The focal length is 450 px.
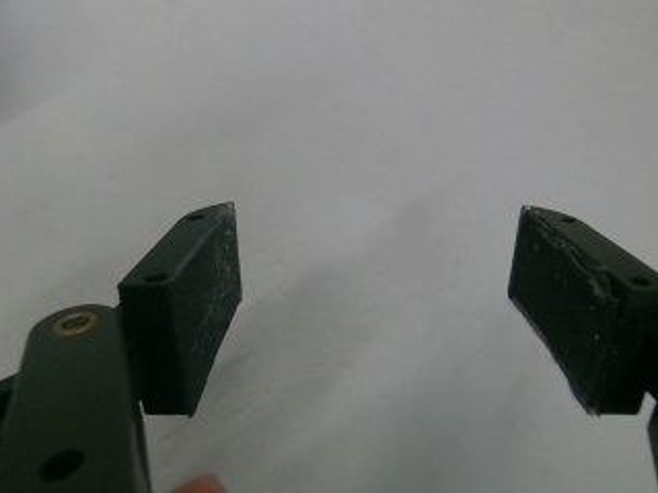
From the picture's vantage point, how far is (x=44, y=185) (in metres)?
0.142

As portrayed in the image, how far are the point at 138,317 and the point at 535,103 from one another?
6.40 inches

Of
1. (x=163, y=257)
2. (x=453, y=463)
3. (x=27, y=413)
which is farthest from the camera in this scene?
(x=453, y=463)

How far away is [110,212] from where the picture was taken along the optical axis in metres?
0.140

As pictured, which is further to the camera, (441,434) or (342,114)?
(342,114)

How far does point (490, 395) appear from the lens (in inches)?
4.98

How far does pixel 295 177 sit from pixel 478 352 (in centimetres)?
8.0

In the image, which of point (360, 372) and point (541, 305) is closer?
point (541, 305)

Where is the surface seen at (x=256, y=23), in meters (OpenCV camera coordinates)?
(-0.028, -0.087, 0.174)

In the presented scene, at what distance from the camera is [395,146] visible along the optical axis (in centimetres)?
15.7

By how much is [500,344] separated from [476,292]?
0.017 metres

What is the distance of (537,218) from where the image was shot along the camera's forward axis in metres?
0.095

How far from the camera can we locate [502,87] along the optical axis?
17.2cm

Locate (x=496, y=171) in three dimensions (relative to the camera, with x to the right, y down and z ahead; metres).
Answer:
(0.060, -0.027, 0.157)

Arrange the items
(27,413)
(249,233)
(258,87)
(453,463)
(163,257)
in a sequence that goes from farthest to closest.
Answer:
(258,87) > (249,233) > (453,463) > (163,257) > (27,413)

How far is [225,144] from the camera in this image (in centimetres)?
15.2

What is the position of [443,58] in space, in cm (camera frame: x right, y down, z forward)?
(4.6, -7.5, 17.5)

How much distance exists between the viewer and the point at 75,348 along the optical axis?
6.9 centimetres

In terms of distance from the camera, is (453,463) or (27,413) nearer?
(27,413)

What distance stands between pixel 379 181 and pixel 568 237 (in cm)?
7.5

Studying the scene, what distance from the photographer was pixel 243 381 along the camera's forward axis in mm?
124

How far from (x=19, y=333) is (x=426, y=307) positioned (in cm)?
11.6

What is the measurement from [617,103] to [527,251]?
121mm
